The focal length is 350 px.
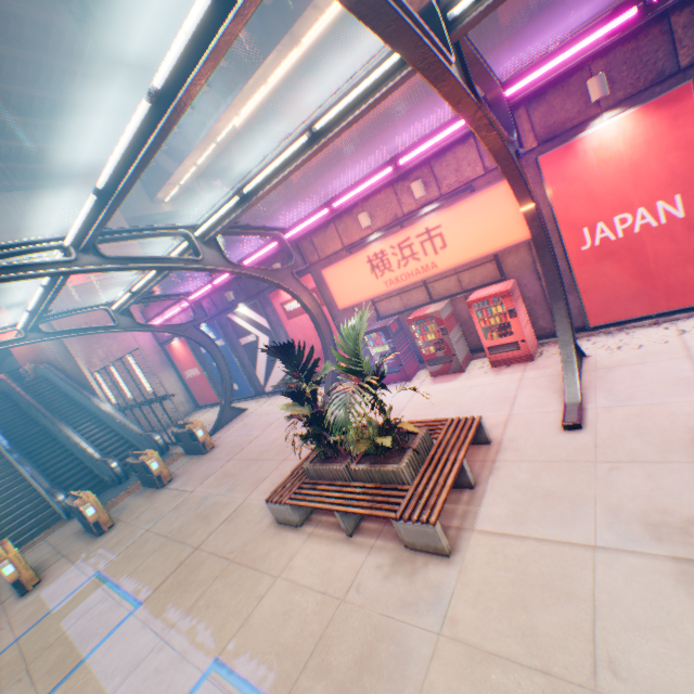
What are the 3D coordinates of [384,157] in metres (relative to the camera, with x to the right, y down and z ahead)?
(1.07, -5.41, 9.93)

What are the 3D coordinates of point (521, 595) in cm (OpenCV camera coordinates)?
(200, 286, 399)

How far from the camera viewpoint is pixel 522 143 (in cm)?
809

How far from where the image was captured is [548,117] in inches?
302

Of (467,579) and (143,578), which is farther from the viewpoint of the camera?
(143,578)

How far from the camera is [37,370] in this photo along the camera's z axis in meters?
22.4

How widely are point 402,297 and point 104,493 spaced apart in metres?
14.7

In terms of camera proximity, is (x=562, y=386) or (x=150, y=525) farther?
(x=150, y=525)

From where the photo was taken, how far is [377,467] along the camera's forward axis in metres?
5.98

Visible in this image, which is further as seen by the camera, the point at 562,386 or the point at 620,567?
the point at 562,386

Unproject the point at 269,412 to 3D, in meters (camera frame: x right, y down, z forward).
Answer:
(-3.39, 2.87, 15.16)

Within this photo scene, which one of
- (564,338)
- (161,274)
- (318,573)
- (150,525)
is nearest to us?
(318,573)

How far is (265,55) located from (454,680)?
20.7 meters

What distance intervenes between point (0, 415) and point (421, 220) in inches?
936

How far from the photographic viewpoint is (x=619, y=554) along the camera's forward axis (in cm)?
393

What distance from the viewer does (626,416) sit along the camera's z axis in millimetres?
5824

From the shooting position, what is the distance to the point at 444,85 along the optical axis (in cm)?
461

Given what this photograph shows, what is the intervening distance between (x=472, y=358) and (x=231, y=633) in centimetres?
897

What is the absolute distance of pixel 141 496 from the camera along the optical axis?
12484 millimetres

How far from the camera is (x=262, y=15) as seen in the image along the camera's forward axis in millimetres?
14703

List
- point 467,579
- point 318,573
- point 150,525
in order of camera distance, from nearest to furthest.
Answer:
point 467,579 → point 318,573 → point 150,525

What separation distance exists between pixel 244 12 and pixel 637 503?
278 inches

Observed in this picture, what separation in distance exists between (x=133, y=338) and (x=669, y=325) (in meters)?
24.2
